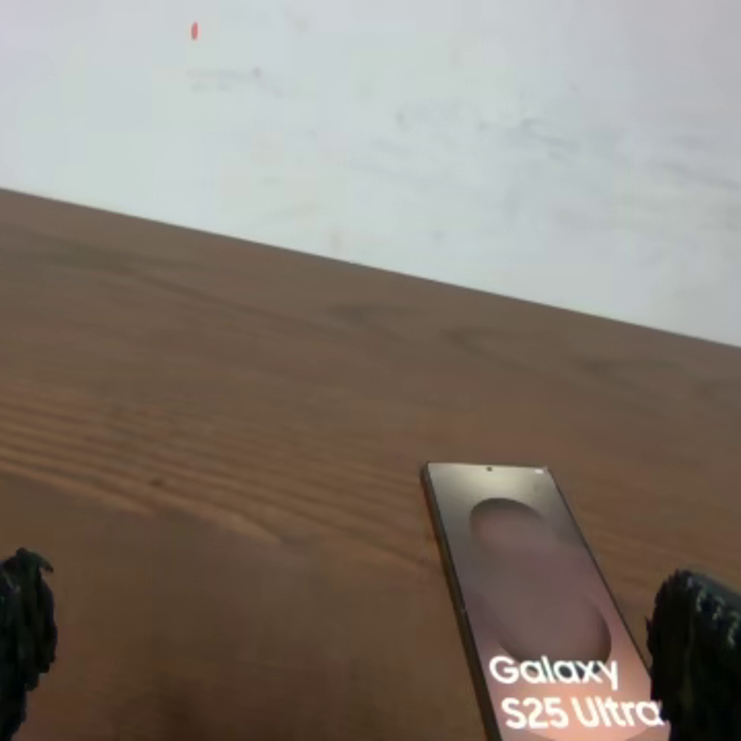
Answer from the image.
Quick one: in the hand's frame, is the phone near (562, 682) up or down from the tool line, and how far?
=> Down 16.0 centimeters
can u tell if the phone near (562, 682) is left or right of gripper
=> Right
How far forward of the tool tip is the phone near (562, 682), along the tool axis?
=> 11.7 centimeters
